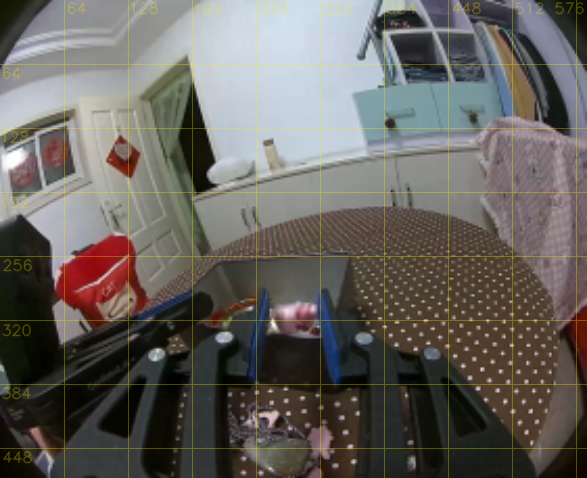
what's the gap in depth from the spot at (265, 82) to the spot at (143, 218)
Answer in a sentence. That's about 44.1 cm.
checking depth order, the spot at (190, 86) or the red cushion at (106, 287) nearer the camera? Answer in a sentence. The nearer one is the red cushion at (106, 287).
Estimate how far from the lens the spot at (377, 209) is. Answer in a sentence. It's roughly 43.9 cm from the lens.
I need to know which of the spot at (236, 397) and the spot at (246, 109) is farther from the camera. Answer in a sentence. The spot at (246, 109) is the farther one.
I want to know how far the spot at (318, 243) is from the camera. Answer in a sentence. The spot at (318, 243) sits about 36.9 cm away.
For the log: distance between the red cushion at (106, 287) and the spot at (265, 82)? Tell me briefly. ~148.1 cm
